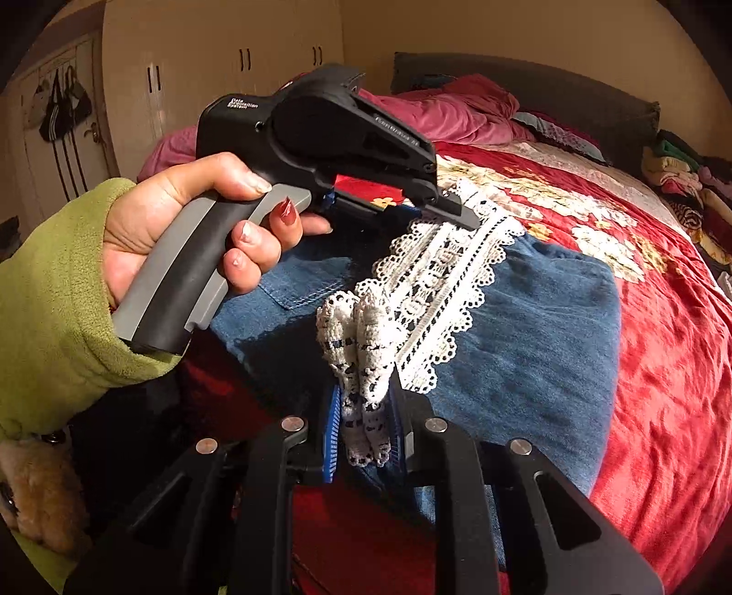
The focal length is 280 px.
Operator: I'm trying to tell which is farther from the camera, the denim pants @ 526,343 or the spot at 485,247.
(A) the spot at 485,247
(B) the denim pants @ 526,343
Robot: A
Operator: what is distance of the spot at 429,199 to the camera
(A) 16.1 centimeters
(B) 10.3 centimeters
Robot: A
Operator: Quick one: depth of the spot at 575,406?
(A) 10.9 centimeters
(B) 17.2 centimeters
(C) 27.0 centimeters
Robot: A
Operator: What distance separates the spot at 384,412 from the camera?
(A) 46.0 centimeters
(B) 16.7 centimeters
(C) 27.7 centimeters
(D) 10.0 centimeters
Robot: D
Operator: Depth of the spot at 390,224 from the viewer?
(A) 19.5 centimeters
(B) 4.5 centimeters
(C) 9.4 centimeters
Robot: A
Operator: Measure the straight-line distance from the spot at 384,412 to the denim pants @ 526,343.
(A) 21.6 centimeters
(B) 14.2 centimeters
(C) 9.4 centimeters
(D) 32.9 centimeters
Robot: C
